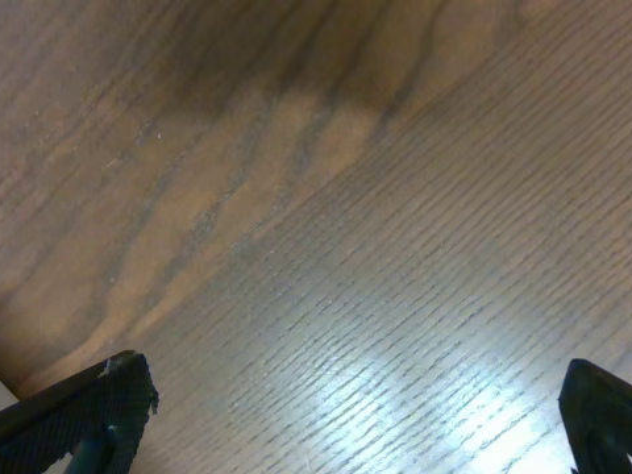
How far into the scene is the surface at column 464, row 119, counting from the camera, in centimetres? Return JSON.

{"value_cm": 17.3}

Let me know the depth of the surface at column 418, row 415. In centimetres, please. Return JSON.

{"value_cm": 20.0}

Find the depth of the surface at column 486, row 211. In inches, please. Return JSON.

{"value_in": 7.0}

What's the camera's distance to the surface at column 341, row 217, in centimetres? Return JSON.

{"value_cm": 18.6}

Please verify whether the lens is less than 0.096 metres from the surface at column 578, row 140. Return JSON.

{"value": false}

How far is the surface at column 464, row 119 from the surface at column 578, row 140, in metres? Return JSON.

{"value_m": 0.049}

